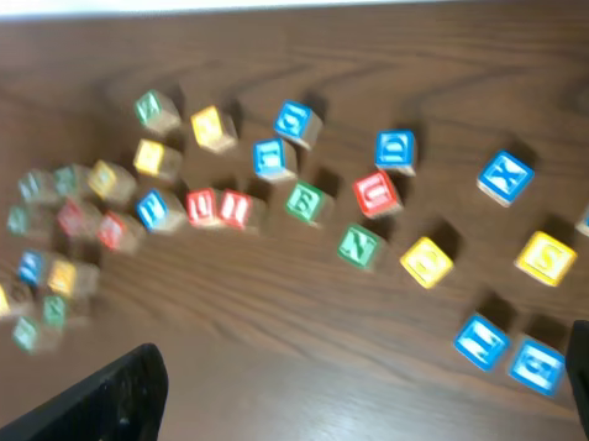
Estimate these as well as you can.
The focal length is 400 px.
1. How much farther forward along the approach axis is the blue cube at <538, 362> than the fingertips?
15 cm.
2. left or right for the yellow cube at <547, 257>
Right.
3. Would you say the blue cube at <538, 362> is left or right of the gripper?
Right.
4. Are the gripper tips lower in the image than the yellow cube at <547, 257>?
Yes.
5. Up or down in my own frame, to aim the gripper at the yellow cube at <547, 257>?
Down.
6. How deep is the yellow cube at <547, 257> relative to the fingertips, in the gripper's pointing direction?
18 cm.
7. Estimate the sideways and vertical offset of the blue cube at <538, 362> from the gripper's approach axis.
Right: 13 cm, then down: 14 cm.
